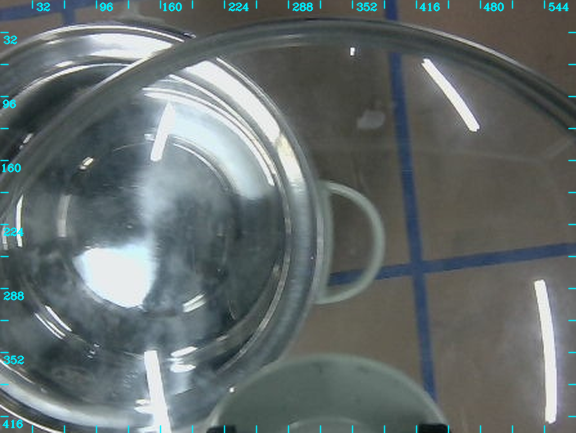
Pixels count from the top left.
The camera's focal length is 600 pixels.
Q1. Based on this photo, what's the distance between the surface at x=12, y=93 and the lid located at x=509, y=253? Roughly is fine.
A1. 0.36m

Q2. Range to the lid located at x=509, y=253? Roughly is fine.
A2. 0.45m

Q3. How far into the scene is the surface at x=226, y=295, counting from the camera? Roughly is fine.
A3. 0.34m

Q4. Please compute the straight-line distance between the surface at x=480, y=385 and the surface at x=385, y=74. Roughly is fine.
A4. 0.25m

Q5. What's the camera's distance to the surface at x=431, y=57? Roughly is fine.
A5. 0.20m

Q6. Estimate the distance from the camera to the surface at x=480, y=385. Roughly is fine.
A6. 0.46m

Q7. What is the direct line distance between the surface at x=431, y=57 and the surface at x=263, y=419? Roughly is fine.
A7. 0.13m

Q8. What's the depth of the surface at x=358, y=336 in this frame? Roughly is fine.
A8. 0.46m

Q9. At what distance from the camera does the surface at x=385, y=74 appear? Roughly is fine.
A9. 0.45m

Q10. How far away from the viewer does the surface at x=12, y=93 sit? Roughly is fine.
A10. 0.32m

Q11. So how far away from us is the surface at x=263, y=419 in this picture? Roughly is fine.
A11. 0.16m

